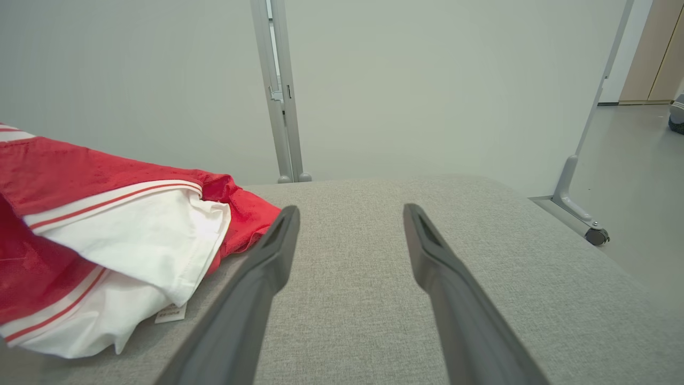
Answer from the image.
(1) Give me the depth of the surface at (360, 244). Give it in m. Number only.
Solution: 0.31
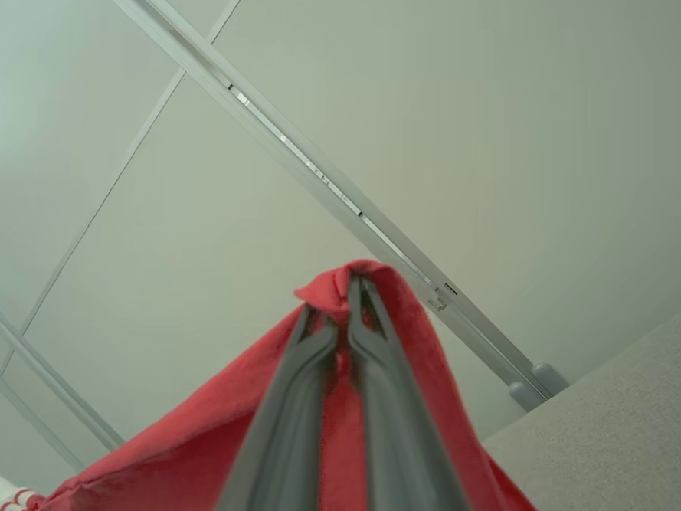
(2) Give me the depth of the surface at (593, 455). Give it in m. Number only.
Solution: 0.38
